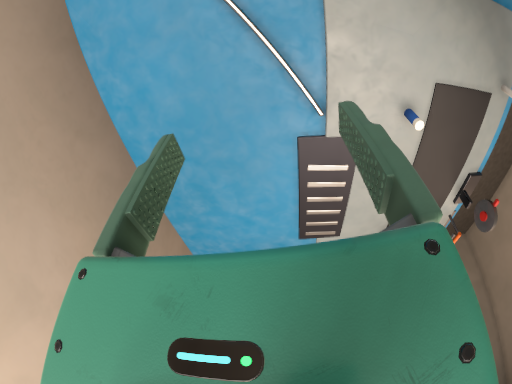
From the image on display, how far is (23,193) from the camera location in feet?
1.62

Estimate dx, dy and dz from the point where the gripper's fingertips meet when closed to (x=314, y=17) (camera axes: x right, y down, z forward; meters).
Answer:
(0.088, -0.223, 0.131)

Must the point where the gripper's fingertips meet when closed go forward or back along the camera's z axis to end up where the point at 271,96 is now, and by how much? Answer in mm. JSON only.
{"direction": "forward", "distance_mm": 237}

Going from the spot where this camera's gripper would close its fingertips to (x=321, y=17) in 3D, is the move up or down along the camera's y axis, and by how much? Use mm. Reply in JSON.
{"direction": "up", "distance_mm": 224}

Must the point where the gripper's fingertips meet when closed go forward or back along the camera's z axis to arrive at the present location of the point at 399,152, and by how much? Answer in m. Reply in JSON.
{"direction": "back", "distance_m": 0.060}

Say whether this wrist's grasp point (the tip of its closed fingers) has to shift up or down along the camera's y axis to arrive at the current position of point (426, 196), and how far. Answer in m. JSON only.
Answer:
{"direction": "down", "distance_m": 0.040}

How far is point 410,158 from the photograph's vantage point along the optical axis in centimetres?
44.1

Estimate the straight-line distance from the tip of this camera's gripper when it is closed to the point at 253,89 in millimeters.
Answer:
266

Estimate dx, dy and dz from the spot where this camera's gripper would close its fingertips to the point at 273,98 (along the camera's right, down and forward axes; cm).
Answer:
(3.1, -12.4, 23.9)

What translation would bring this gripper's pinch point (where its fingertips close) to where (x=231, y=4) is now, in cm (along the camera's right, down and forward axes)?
(-3.5, -22.9, 11.4)

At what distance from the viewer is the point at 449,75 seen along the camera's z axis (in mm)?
290

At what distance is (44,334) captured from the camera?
46.0 centimetres

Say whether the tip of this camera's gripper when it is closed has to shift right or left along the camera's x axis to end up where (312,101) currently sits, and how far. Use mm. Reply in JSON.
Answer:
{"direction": "right", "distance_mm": 96}

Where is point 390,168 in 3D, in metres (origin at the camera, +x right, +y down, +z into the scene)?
(0.051, -0.009, 0.077)

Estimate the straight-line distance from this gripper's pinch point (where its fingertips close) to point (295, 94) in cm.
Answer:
27.3

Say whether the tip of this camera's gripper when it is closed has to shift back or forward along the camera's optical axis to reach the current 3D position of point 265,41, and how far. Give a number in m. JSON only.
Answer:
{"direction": "forward", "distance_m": 0.155}

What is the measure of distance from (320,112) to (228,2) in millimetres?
237

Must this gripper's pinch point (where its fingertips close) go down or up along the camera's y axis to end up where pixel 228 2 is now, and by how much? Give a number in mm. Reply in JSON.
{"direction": "up", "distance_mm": 231}
